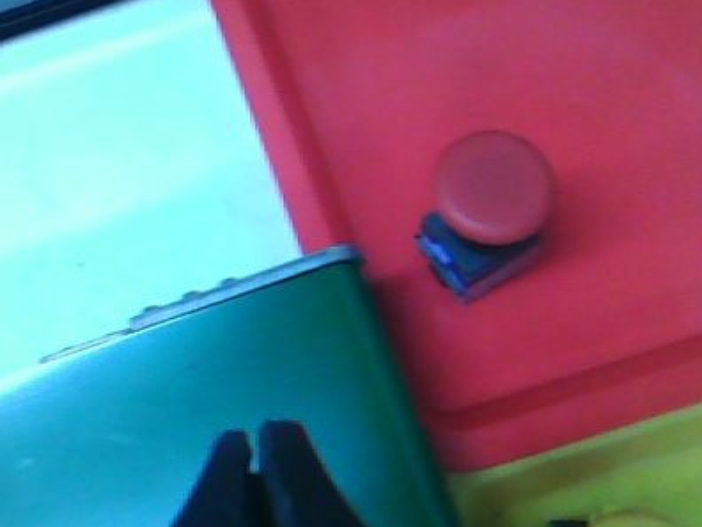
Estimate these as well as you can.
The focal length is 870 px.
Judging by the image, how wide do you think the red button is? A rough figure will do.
About 0.03 meters.

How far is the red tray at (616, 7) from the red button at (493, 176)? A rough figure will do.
About 0.15 meters.

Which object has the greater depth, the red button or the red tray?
The red tray.

